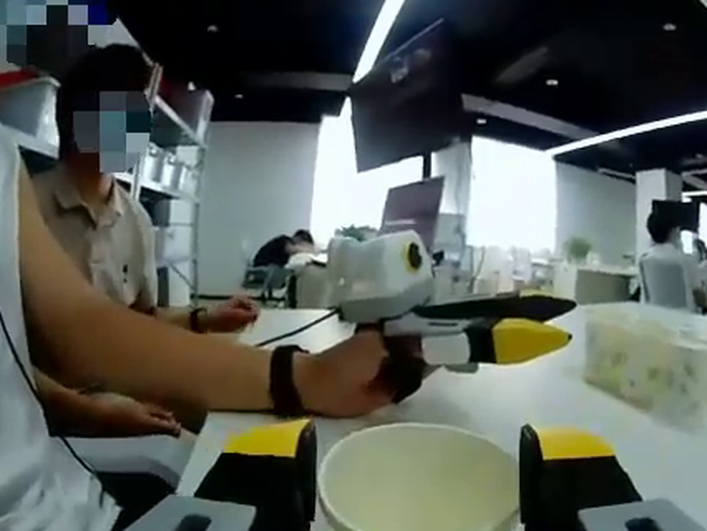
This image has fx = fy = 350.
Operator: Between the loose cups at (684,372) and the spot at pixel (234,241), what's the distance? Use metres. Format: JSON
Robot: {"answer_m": 5.03}
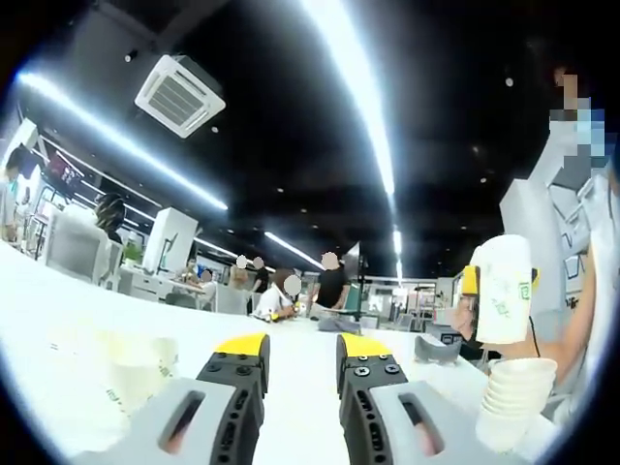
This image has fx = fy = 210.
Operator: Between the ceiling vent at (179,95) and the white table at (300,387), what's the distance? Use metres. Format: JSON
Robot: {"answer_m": 2.44}
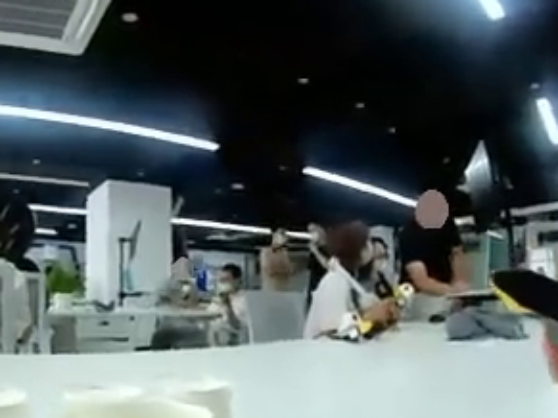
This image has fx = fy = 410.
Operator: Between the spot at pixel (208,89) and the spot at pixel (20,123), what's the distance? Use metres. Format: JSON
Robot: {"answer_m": 2.17}
